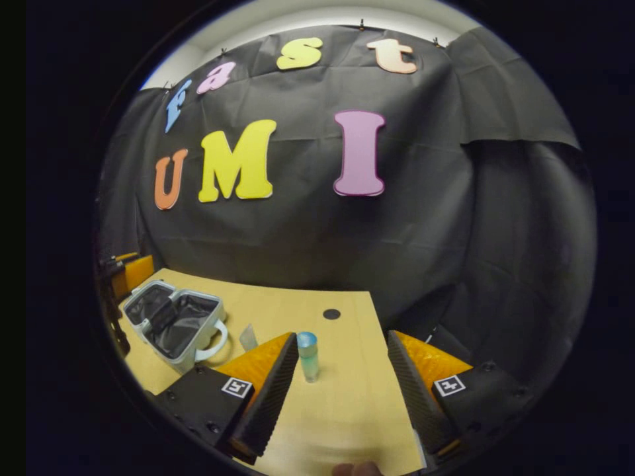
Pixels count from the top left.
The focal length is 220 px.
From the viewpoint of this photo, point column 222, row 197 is 31 in away.
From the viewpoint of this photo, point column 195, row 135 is 28 in away.
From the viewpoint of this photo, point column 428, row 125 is 25 in away.
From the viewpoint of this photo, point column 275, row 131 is 28 in away.
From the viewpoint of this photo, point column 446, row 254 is 30 in away.
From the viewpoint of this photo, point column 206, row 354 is 16 in away.
